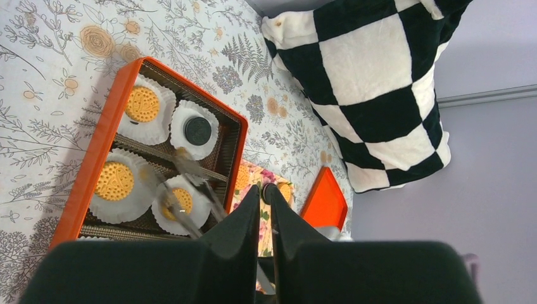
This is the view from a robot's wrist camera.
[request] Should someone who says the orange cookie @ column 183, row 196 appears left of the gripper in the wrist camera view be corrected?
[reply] no
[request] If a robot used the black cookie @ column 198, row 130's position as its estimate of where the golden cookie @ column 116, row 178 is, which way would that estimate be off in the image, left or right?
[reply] right
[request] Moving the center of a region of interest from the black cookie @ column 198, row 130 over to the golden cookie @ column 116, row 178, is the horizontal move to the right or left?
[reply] left
